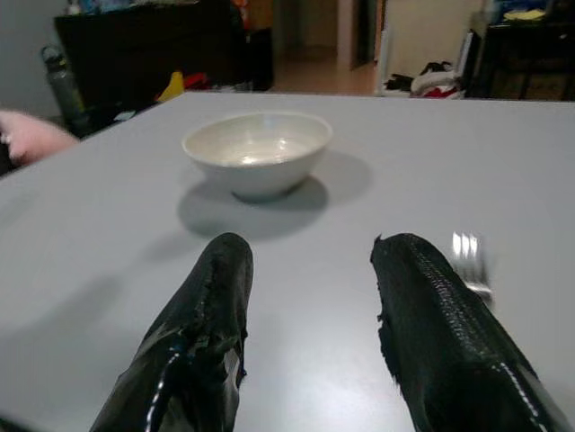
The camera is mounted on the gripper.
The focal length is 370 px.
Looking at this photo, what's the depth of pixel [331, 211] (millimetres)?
346 millimeters

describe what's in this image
Two black-wrapped gripper fingers reach over a white table with a white bowl ahead and a fork partly hidden behind the right finger, with a blurry room in the background.

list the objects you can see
A white bowl, a fork, a white table, two black gripper fingers, a bottle and some blurry clutter in the background.

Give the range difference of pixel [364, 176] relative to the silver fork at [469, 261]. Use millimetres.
148 millimeters

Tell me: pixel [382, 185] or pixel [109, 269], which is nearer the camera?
Pixel [109, 269]

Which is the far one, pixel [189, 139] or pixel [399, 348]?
Pixel [189, 139]

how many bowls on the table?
There is one bowl on the table.

